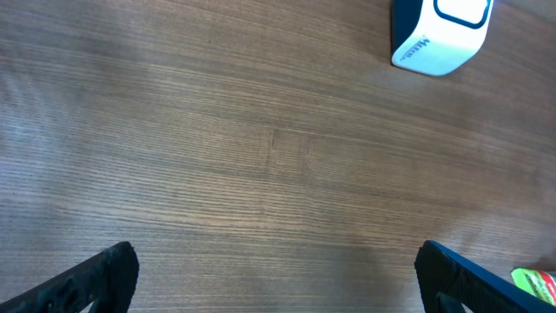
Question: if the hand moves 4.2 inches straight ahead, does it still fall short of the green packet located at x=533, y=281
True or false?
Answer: true

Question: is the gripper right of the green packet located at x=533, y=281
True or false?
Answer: false

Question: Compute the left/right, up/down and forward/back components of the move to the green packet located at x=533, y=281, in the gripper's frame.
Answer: right 11.4 inches / down 7.7 inches / forward 6.1 inches

